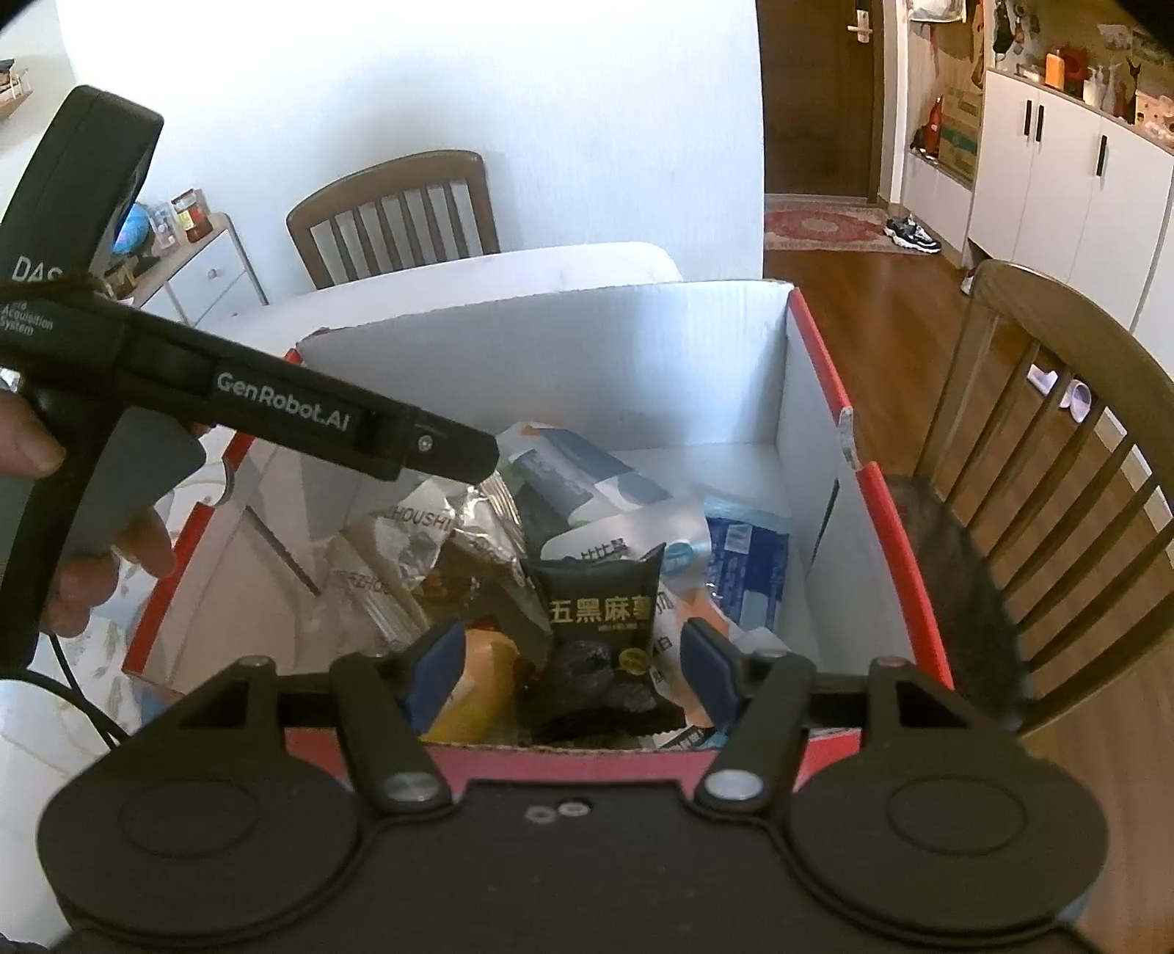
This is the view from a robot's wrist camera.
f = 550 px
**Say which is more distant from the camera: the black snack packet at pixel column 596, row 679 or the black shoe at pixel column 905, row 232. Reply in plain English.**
Probably the black shoe.

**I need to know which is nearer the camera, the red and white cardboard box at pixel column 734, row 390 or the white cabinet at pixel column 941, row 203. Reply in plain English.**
It's the red and white cardboard box.

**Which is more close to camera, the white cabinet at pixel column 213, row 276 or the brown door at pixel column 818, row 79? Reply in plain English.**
It looks like the white cabinet is nearer.

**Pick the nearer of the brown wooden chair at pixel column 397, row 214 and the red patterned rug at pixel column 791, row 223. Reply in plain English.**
The brown wooden chair is closer to the camera.

